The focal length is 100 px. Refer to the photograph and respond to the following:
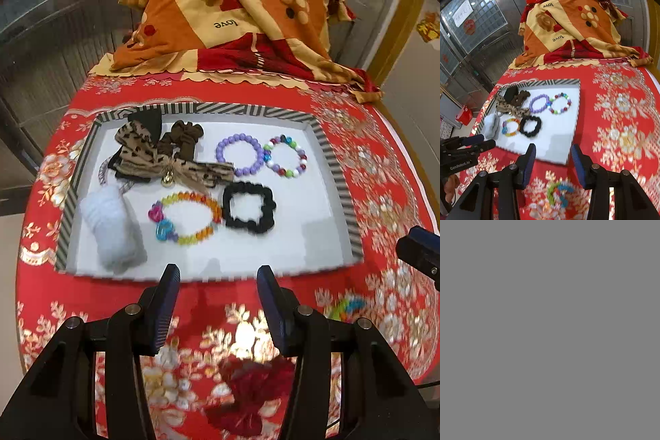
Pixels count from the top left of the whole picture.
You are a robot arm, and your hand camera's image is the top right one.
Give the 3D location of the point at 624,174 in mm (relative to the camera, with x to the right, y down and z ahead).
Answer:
(60, 49, 55)

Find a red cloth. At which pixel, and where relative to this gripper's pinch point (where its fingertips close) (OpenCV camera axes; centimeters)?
(585,108), offset (8.9, -5.4, 14.1)

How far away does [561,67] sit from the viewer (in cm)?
41.2

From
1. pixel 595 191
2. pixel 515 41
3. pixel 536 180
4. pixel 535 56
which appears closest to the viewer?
pixel 595 191

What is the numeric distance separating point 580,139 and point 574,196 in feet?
0.422

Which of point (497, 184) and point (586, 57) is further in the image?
point (586, 57)

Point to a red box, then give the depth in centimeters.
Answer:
(464,115), 180.7 centimeters

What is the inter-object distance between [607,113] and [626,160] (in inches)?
5.01

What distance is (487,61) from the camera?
848 millimetres

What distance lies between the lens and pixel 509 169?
69 millimetres

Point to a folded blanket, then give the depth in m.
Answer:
[568,34], 0.419 m

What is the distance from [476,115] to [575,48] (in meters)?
2.351

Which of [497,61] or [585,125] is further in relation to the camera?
[497,61]

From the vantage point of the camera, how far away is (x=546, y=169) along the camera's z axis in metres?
0.203

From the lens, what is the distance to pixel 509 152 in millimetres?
255

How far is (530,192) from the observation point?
0.179 metres

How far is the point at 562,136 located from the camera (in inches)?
9.29

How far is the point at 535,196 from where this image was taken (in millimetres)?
171

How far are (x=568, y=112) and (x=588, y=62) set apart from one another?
0.848ft

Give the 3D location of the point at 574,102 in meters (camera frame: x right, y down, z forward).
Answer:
(0.068, -0.022, 0.282)
